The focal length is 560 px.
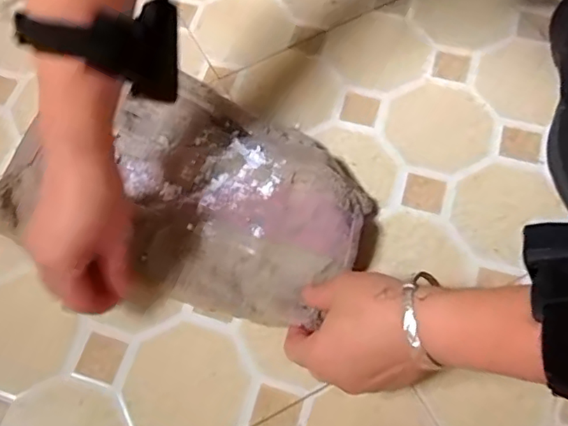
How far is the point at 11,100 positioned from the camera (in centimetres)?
52.8

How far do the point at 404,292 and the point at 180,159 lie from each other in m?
0.227

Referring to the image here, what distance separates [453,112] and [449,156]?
1.91 inches

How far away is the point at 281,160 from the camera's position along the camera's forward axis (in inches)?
18.52

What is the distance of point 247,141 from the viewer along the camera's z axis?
0.478 m

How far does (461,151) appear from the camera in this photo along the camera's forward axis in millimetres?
505

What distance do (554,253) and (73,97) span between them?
11.63 inches

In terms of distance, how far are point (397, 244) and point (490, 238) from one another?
0.254 feet

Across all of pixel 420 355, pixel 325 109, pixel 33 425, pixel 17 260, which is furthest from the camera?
pixel 325 109

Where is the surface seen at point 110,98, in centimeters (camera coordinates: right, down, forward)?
(-11.0, -7.3, 34.6)

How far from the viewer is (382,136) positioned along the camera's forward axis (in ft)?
1.665

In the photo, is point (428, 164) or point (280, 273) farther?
point (428, 164)

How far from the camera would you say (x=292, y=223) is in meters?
0.438

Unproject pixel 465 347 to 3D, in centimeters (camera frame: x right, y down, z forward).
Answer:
(9.9, 7.3, 31.1)

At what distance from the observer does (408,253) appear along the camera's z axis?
0.460 metres

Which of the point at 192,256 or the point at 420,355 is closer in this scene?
the point at 420,355

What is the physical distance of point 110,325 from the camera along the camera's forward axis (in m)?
0.436

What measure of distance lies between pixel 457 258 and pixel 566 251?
0.142 m

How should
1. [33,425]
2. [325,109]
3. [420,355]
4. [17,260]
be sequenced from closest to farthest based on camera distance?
[420,355], [33,425], [17,260], [325,109]

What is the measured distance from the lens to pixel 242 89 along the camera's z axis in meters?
0.535

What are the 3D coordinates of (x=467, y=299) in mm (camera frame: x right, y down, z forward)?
(100, 48, 312)

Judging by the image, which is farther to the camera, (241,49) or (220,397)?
(241,49)

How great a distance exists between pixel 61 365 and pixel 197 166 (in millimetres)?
192
